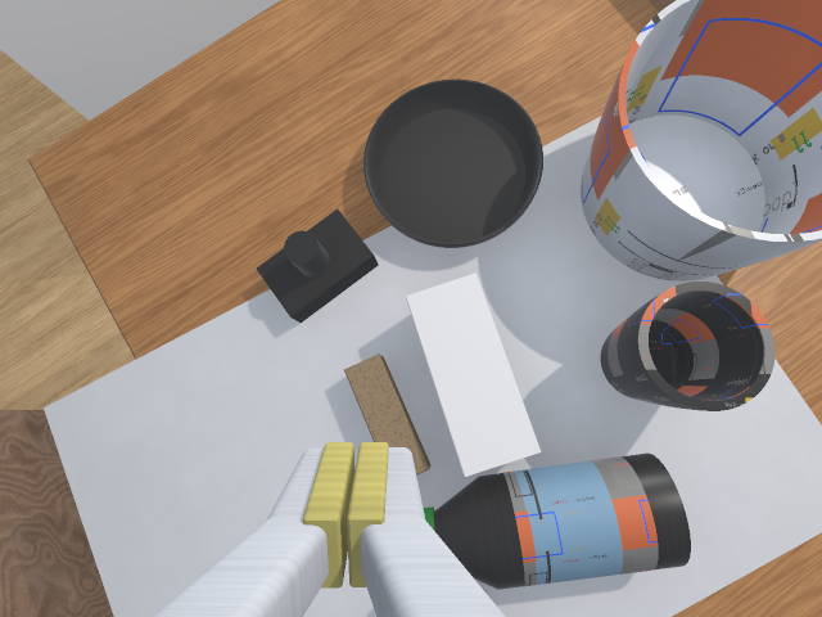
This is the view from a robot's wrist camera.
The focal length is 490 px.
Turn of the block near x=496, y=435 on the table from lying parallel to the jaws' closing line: 73 deg
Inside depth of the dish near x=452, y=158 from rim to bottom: 2.0 centimetres
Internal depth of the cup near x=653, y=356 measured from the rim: 7.1 centimetres
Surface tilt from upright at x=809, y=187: 5 deg
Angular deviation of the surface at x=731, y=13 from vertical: 3 deg
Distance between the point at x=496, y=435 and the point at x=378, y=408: 6.9 centimetres
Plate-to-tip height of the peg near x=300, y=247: 2.8 centimetres
